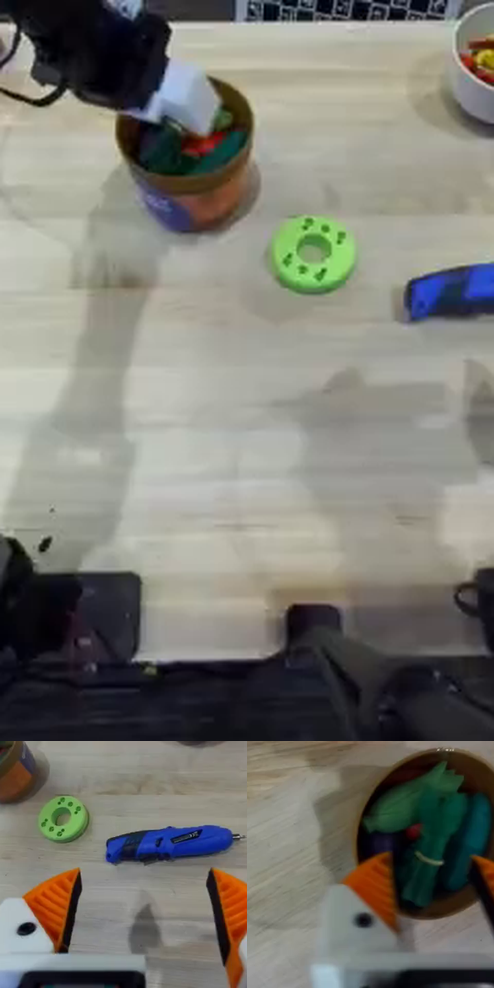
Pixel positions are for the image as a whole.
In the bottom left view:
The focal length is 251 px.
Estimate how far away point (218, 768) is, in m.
0.471
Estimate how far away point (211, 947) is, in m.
0.380
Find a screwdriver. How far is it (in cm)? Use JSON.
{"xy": [168, 844], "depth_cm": 39.1}
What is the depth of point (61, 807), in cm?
46.2
